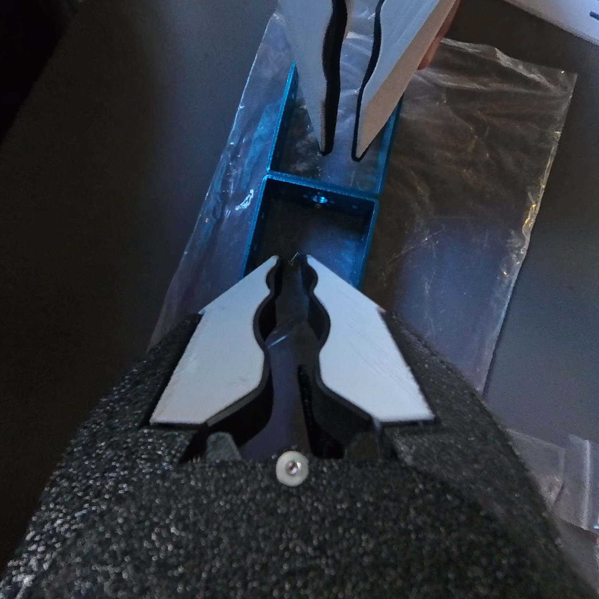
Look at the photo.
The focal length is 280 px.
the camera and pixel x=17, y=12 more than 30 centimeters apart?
no
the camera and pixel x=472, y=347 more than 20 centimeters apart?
no
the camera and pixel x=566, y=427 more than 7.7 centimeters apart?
yes
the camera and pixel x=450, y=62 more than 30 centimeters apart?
no
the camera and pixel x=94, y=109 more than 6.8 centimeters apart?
yes
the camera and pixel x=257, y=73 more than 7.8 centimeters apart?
yes
